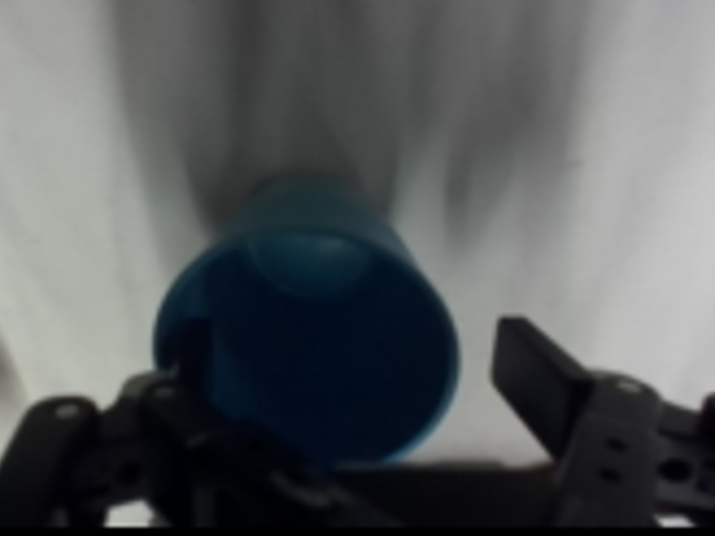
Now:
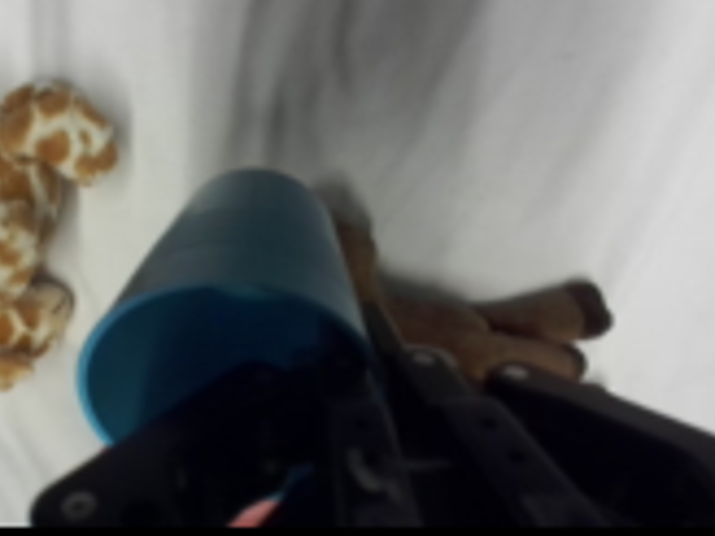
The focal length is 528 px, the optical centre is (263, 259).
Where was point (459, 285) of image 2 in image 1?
[480, 458]
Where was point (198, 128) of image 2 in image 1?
[90, 342]
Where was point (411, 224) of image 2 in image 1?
hidden
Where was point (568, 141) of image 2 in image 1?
[601, 267]
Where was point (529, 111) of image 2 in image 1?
[535, 240]
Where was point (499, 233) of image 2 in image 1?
hidden
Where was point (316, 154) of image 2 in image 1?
hidden
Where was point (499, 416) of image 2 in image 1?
on the gripper
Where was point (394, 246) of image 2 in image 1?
hidden
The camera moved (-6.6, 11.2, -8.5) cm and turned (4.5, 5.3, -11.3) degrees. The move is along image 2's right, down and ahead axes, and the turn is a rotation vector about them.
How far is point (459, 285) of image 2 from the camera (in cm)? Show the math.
Same point in image 1: (480, 458)
Lens distortion: small
Corrected for the turn = (480, 458) rotated by (-4.5, -5.3, 11.3) degrees = (385, 535)
Parallax in y = 535 - 285 = 250 px
Pixels from centre = 535 - 259 = 276 px
Depth = (focal length * move down - pixels from centre * move ahead) / parallax = (528 * 11.2 - 276 * (-8.5)) / 250 = (5913.6 - (-2346)) / 250 = 8259.6 / 250 = 33.0 cm
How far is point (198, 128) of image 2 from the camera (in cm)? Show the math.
Same point in image 1: (90, 342)
Lens distortion: small
Corrected for the turn = (90, 342) rotated by (-4.5, -5.3, 11.3) degrees = (14, 346)
Parallax in y = 346 - 128 = 218 px
Pixels from centre = 346 - 259 = 87 px
Depth = (focal length * move down - pixels from centre * move ahead) / parallax = (528 * 11.2 - 87 * (-8.5)) / 218 = (5913.6 - (-739.5)) / 218 = 6653.1 / 218 = 30.5 cm
